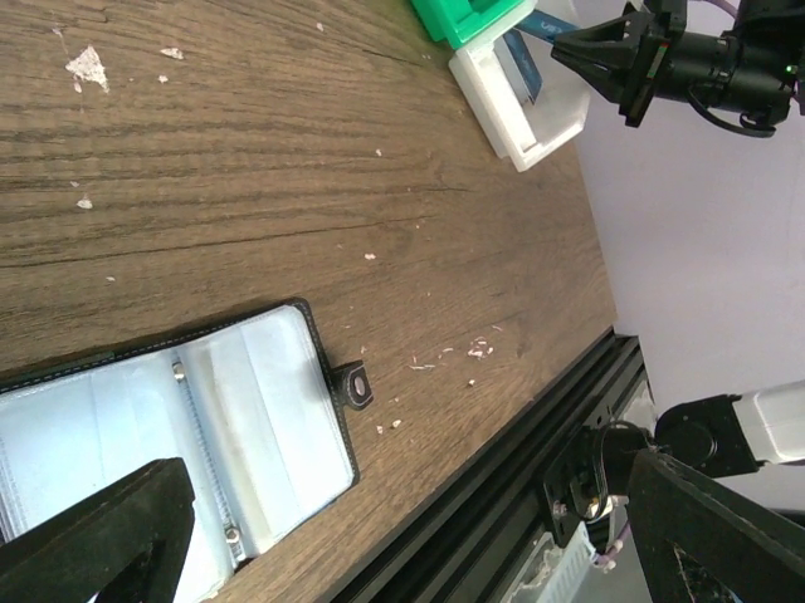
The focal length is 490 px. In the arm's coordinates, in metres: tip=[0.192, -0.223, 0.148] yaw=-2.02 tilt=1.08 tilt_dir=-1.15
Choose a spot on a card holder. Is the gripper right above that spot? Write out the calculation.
Card holder: at (242, 398)
Where the gripper would land: (122, 474)
Error right in the image ≈ 0.040 m
Error up in the image ≈ 0.030 m
Image right, in the arm's axes = (cos(yaw), sin(yaw)) = (cos(-2.02), sin(-2.02)) = (-0.434, -0.901)
Image up, in the arm's axes = (-sin(yaw), cos(yaw)) = (0.901, -0.434)
Move = error right · image right + error up · image up = 0.040 · (-0.434, -0.901) + 0.030 · (0.901, -0.434) = (0.010, -0.049) m
Goal = tip + move = (0.192, -0.223) + (0.010, -0.049) = (0.202, -0.272) m
Distance to move = √(0.010² + (-0.049)²) = 0.050 m
Lined up (within 0.02 m)? 0.050 ≥ 0.02, so no
